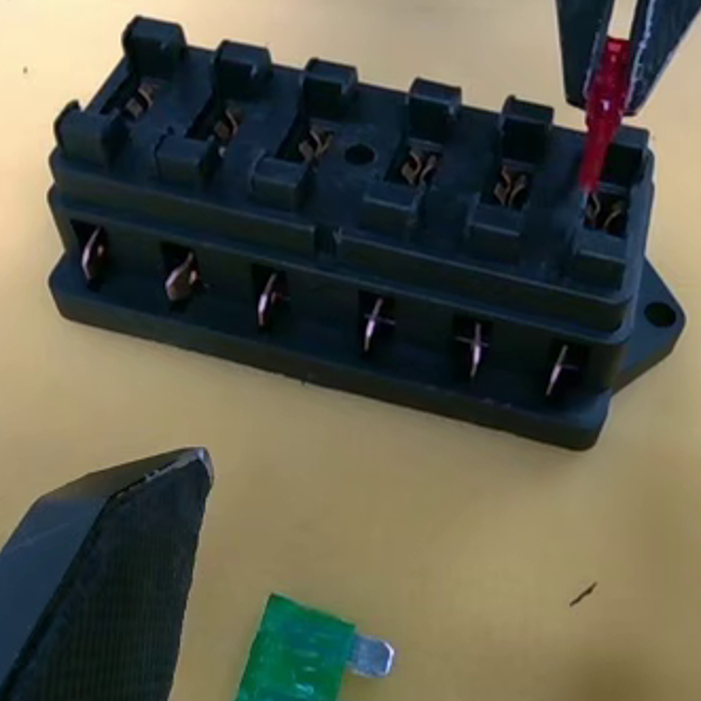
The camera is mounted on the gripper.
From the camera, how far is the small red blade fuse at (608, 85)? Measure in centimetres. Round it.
11

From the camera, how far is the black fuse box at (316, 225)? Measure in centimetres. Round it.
13

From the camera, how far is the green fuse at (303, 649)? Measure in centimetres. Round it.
11

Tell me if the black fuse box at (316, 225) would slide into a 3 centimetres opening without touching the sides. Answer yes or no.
No

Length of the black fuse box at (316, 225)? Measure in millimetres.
106

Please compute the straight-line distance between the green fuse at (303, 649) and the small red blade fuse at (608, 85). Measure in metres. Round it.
0.09

